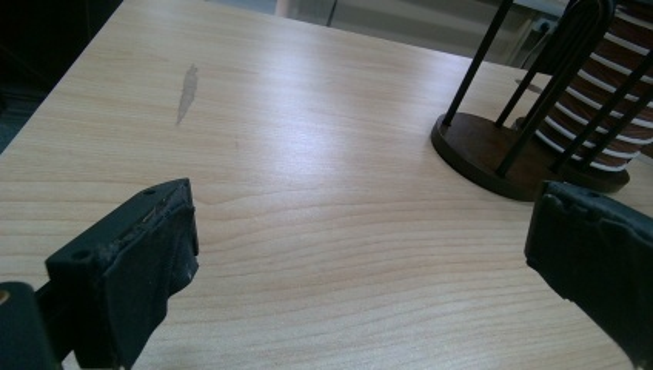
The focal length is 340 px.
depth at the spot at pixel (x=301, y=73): 31.6 cm.
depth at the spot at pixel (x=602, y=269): 7.1 cm.
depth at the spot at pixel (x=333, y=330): 13.0 cm.
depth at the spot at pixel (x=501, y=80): 48.8 cm.
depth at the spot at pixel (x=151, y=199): 7.2 cm.
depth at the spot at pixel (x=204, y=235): 15.0 cm.
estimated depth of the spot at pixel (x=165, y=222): 7.0 cm.
